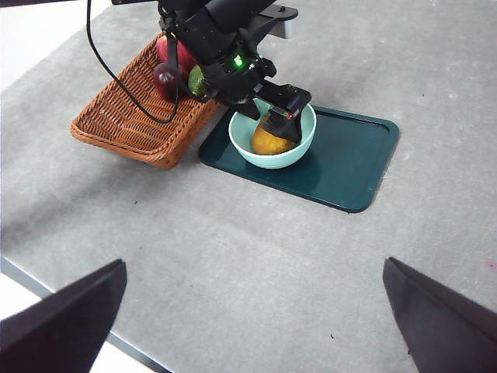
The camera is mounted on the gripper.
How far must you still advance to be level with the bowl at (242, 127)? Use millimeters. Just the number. 383
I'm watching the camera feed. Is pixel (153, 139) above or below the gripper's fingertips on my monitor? above
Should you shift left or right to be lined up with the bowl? left
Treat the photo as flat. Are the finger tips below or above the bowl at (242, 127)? below
